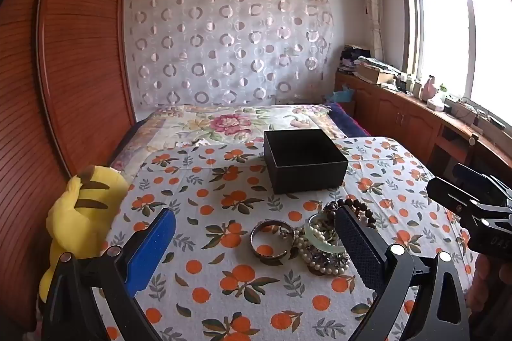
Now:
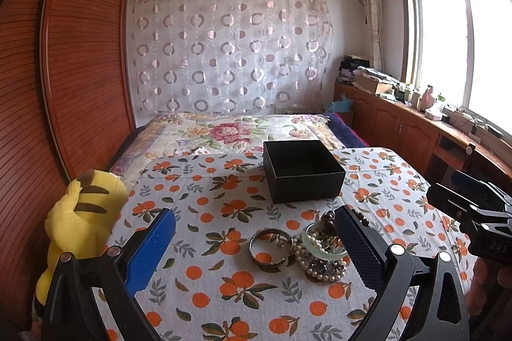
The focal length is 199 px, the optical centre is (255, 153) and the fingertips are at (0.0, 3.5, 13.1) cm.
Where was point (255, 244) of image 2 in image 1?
[256, 236]
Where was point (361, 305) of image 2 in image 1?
[365, 299]
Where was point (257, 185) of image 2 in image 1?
[258, 175]
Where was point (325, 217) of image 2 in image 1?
[328, 208]
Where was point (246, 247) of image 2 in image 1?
[247, 240]
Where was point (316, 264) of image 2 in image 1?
[319, 257]
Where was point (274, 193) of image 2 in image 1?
[275, 183]
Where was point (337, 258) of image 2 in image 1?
[340, 250]
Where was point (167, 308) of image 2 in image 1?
[167, 304]
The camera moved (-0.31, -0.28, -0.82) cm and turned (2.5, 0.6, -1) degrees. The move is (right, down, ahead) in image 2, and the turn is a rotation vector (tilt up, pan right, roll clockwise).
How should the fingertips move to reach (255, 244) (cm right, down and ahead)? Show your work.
Same point in image 1: (256, 236)
Lens distortion: small
With the camera's turn undone = (256, 236) rotated by (-2.5, -0.6, 1) degrees = (252, 246)
Shift in x = 252 - 255 = -3 px, too small to triangulate
Depth ≈ 25.7 cm
Right of the camera ≈ 0.0 cm
Down from the camera ≈ 12.8 cm
Offset = (right, down, depth) - fingertips = (0.0, 12.8, 25.7) - (0.0, 3.5, 13.1) = (0.0, 9.3, 12.6) cm
Would closing now pinch that exact spot? no
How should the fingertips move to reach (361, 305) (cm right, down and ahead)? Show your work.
Same point in image 1: (365, 299)
Lens distortion: too large to triangulate
Depth ≈ 16.0 cm
Right of the camera ≈ 12.8 cm
Down from the camera ≈ 18.5 cm
Offset = (right, down, depth) - fingertips = (12.8, 18.5, 16.0) - (0.0, 3.5, 13.1) = (12.8, 15.0, 2.9) cm
Would closing now pinch that exact spot? no
